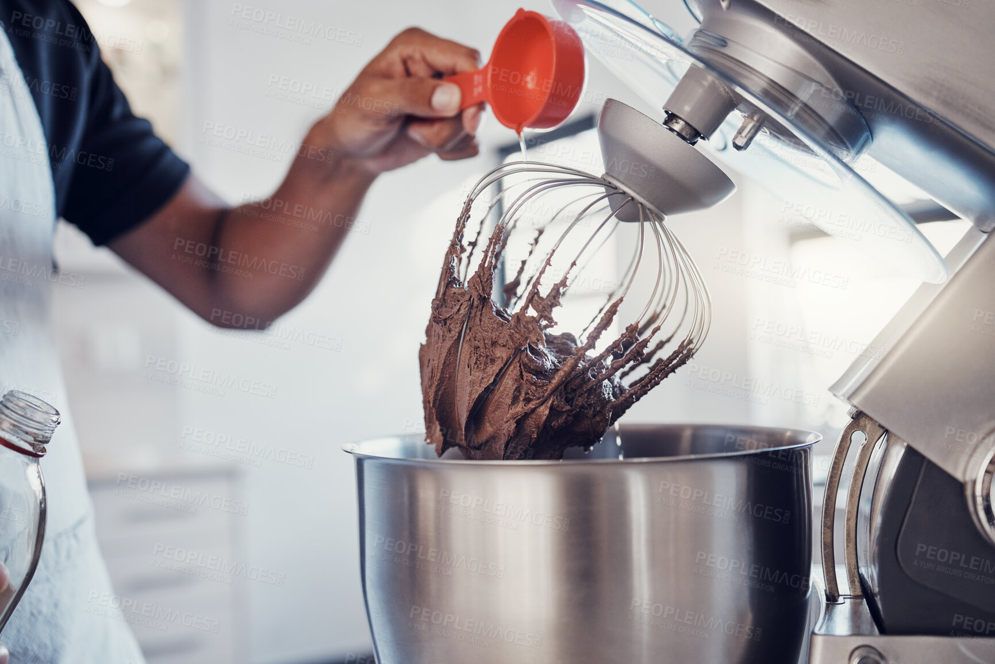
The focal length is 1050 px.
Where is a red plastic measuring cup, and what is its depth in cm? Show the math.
Pixel: (529, 74)
Edge pixels: (461, 107), (577, 36)
Span in pixels = √((577 − 461)² + (107 − 36)²) = 136 px
Real span ≈ 6.8 cm
Distance from the camera = focal length × real span / span in pixels = 1050 × 6.8 / 136 = 52.5 cm
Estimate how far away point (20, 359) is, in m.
0.66
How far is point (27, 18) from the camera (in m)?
0.71
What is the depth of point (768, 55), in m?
0.41
